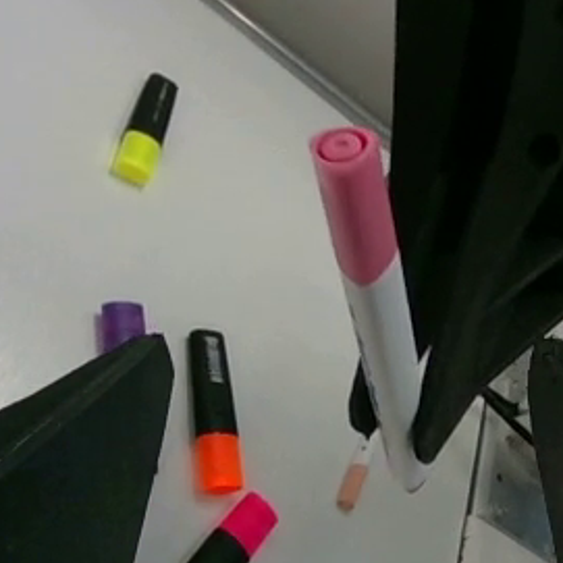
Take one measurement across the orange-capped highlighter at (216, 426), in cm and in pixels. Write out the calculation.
Actual size ~ 10.3 cm
Endpoints: (210, 332), (221, 494)
Size in pixels = sqrt((221 - 210)**2 + (494 - 332)**2) = 162 px
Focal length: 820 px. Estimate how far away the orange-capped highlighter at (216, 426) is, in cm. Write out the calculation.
Distance from the camera = focal length * actual size / size in pixels = 820 * 10.3 / 162 = 52.1 cm
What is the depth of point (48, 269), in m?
0.489
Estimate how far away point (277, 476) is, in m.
0.516
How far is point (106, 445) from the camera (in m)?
0.119
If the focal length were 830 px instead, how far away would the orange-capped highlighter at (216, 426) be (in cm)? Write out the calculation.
Distance from the camera = focal length * actual size / size in pixels = 830 * 10.3 / 162 = 52.8 cm
